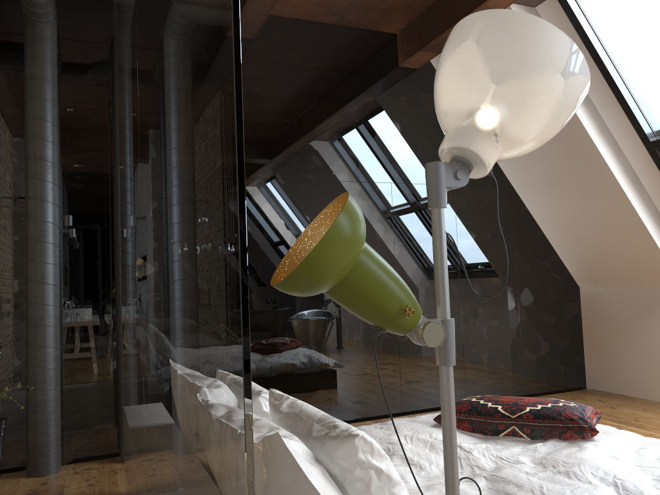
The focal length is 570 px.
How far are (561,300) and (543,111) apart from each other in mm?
5198

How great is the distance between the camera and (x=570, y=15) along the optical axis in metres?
4.18

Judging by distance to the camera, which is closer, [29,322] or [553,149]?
[29,322]

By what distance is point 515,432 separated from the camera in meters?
2.68

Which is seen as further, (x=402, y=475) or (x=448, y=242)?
(x=448, y=242)

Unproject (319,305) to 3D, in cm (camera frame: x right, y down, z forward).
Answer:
(-9, 48, 467)

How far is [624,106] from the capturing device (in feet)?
14.2

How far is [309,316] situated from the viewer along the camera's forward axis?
15.2 ft

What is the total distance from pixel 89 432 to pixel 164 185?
3.24m

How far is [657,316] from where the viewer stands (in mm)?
4981

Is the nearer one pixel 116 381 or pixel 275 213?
pixel 116 381

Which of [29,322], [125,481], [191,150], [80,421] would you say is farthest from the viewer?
[80,421]

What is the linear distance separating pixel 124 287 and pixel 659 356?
14.7ft

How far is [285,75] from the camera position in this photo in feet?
15.4

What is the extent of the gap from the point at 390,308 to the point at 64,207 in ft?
12.2

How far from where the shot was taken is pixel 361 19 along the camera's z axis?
190 inches

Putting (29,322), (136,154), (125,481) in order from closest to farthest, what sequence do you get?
(136,154)
(125,481)
(29,322)

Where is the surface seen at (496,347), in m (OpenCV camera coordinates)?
(1.55, 0.93, 5.32)

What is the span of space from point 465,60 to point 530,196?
15.9ft

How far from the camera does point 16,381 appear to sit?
3805 mm

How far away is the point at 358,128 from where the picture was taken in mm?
4932

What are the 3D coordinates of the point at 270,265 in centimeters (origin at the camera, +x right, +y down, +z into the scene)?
(-47, 14, 454)

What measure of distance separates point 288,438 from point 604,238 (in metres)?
4.53
